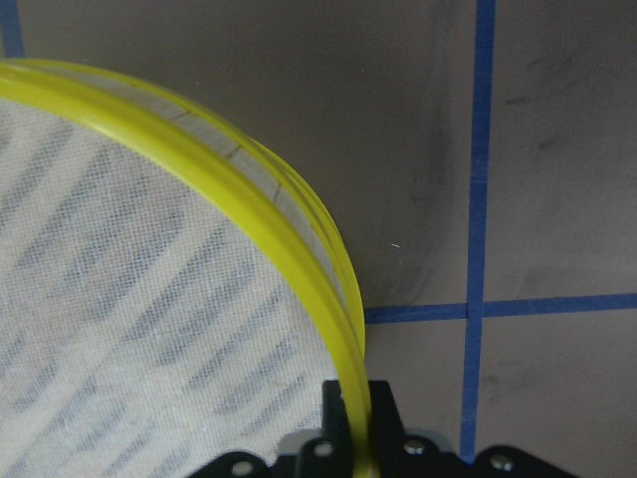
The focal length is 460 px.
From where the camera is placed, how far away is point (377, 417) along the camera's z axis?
0.432 ft

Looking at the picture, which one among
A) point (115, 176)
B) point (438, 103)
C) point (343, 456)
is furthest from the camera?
point (438, 103)

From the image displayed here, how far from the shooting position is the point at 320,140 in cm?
24.9

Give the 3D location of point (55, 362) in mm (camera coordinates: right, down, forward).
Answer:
(-96, 45, 163)

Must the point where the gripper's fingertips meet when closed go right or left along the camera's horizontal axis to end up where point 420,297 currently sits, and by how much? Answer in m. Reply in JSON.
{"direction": "right", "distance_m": 0.046}

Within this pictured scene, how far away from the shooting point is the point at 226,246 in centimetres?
14.9

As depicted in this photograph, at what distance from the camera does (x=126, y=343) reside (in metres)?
0.161

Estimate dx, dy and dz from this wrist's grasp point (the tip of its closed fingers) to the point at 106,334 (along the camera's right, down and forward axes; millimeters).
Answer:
(-87, -26, 0)

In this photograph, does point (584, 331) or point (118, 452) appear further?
point (584, 331)

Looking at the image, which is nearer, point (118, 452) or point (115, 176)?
point (115, 176)

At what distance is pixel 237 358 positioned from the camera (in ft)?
0.530

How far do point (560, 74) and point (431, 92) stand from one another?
0.232 feet

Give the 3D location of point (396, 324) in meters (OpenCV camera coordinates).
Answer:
(0.043, 0.053, 0.275)

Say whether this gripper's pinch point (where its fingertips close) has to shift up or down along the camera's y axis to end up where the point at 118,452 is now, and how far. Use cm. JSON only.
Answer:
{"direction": "down", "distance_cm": 2.0}

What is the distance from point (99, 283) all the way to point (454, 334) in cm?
20.2

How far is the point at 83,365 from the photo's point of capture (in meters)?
0.163

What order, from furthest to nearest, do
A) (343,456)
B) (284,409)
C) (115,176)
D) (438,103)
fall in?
(438,103) > (284,409) > (115,176) > (343,456)

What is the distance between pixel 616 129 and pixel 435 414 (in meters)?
0.198

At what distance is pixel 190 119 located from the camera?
117 mm

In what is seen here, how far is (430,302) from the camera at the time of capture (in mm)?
273

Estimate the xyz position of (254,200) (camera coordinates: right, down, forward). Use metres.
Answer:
(-0.016, -0.008, 0.108)

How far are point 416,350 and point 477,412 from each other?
6.1 centimetres

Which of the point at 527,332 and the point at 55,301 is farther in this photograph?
the point at 527,332

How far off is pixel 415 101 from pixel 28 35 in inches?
7.90

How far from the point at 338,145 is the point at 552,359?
188 mm

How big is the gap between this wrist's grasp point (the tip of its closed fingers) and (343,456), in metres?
0.050

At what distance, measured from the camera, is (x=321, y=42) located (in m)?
0.237
